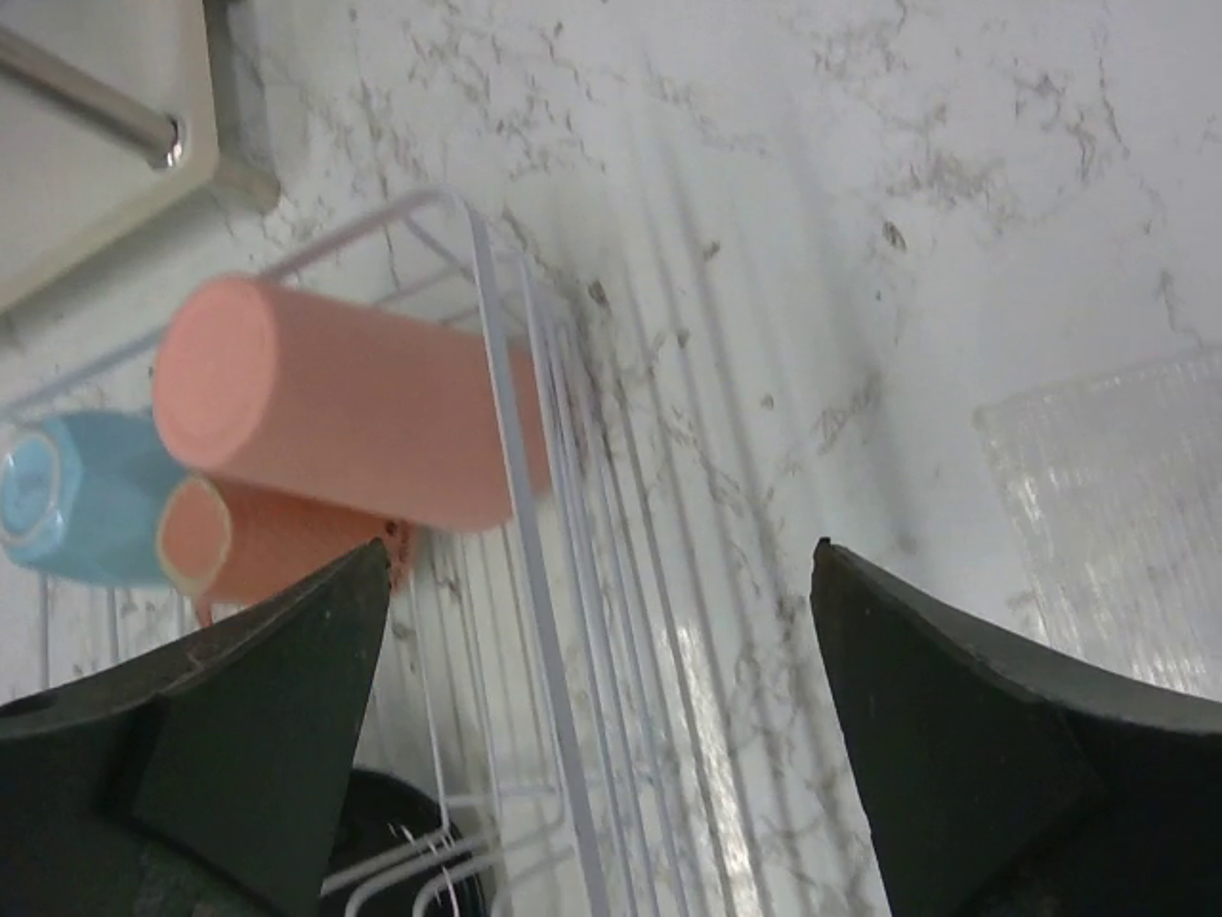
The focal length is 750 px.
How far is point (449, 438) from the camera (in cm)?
26.4
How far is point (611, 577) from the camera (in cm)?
32.6
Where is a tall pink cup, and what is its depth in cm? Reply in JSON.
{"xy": [287, 390], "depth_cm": 21.0}
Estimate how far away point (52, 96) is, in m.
0.34
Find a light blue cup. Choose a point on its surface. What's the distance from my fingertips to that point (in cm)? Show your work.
Where the fingertips would meet: at (598, 565), depth ≈ 14.9 cm
Light blue cup: at (86, 476), depth ≈ 28.2 cm
Forward = object depth - fingertip depth = 28.2 - 14.9 = 13.3 cm
Right of the fingertips ≈ -19.7 cm
Down from the fingertips ≈ -1.5 cm
Distance = √(forward² + right² + down²) = √(13.3² + (-19.7)² + (-1.5)²) = 23.8 cm
